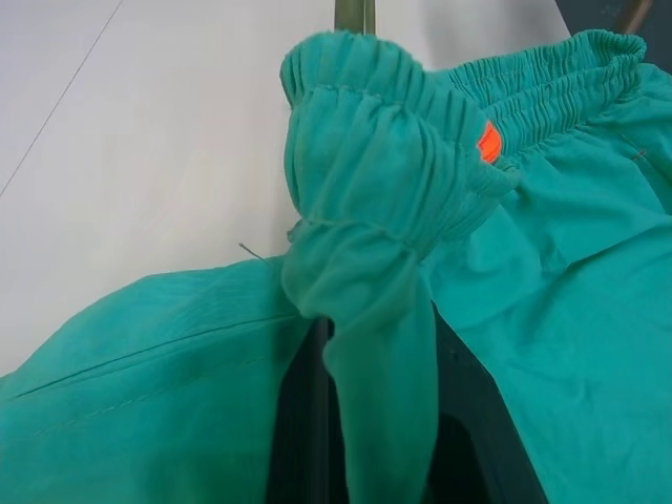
What is the depth value of the spot at pixel 98,261? Answer in cm. Tell me briefly.
Roughly 20.5 cm from the viewpoint.
What is the depth value of the spot at pixel 195,98? Answer in cm. Tell me briefly.
Roughly 27.4 cm from the viewpoint.
What is the depth value of the spot at pixel 512,329? Answer in cm. Tell me briefly.
Roughly 10.3 cm from the viewpoint.
